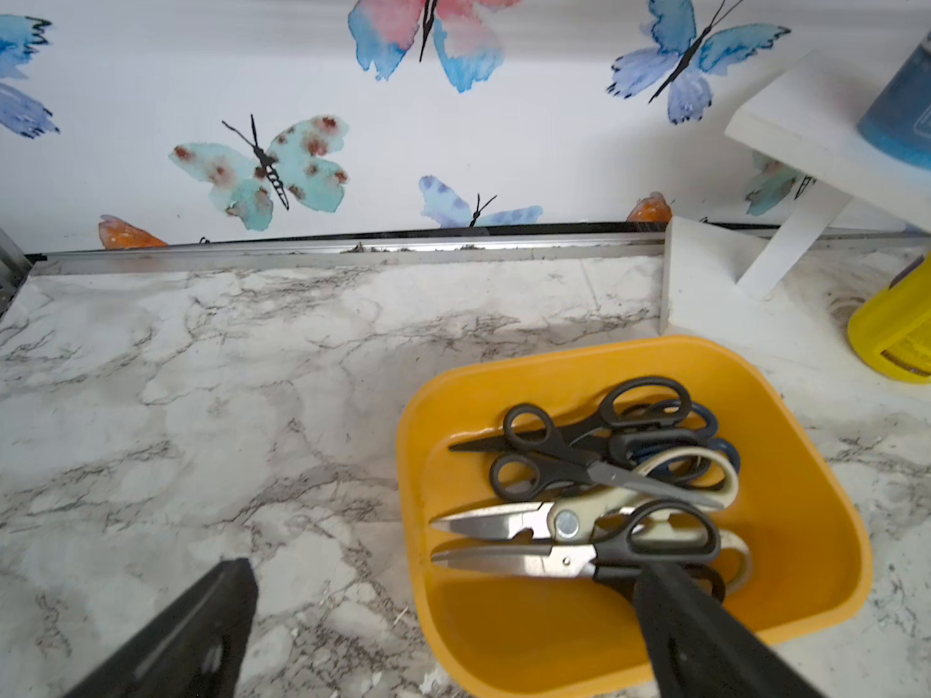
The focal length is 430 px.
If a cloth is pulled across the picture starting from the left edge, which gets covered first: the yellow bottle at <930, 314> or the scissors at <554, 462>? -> the scissors
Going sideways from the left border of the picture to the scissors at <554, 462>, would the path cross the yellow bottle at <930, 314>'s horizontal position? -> no
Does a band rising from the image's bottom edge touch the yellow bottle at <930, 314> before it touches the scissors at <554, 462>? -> no
